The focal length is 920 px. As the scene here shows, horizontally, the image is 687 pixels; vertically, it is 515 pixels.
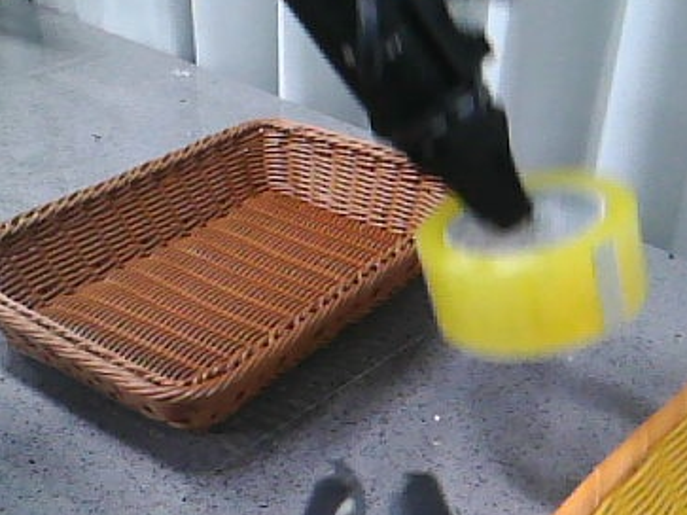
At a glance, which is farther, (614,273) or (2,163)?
(2,163)

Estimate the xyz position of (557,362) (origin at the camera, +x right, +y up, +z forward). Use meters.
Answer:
(0.145, -0.071, 0.621)

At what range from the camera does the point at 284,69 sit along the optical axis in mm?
1040

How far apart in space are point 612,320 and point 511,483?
0.13 m

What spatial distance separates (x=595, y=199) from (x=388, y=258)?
0.583 feet

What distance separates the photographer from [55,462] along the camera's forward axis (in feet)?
1.75

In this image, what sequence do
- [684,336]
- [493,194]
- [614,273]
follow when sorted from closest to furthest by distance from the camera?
[614,273]
[493,194]
[684,336]

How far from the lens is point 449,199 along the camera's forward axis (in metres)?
0.50

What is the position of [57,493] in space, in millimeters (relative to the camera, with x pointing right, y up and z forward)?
(-157, -130, 514)

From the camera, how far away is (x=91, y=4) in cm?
126.2

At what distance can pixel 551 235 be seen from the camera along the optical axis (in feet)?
1.51

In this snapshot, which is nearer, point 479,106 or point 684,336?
point 479,106

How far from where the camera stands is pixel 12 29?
1250mm

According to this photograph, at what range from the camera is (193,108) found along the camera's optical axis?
1.02 m

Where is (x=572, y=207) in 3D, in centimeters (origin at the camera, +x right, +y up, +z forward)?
(11.8, 2.6, 47.4)

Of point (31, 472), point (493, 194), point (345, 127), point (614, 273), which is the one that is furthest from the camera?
point (345, 127)

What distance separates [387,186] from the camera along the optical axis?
2.461 feet

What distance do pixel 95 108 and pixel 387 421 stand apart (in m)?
0.59

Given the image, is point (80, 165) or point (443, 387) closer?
point (443, 387)

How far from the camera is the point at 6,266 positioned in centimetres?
63.2

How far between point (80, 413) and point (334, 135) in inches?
12.65

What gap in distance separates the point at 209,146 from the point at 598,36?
345 mm

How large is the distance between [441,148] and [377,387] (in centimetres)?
19.7
